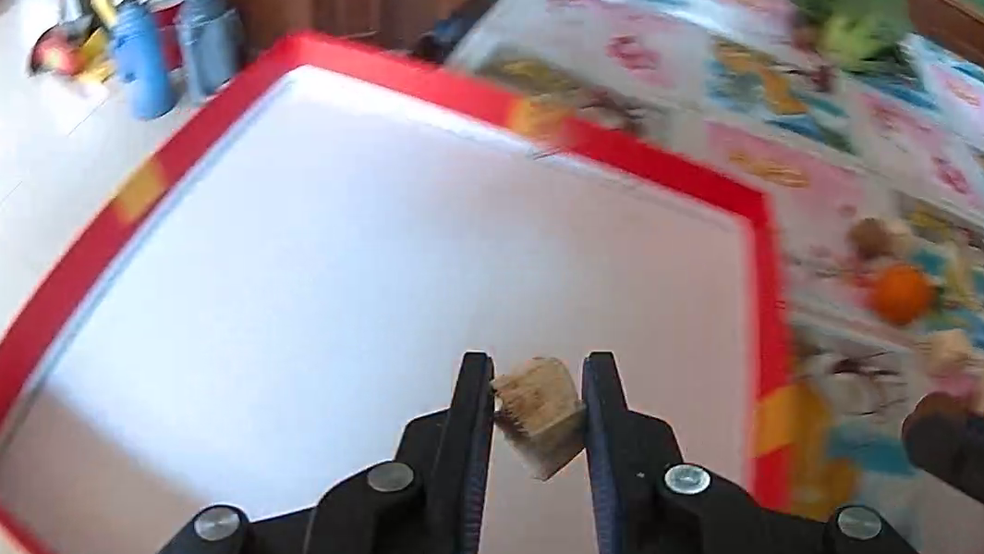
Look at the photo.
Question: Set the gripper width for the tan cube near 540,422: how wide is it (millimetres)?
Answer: 17 millimetres

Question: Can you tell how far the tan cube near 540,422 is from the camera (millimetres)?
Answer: 105 millimetres

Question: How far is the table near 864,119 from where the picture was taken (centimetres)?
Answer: 41.0 centimetres

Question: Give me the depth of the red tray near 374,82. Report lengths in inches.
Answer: 11.0 inches

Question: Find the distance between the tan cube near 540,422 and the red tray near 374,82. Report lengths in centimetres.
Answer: 22.5 centimetres

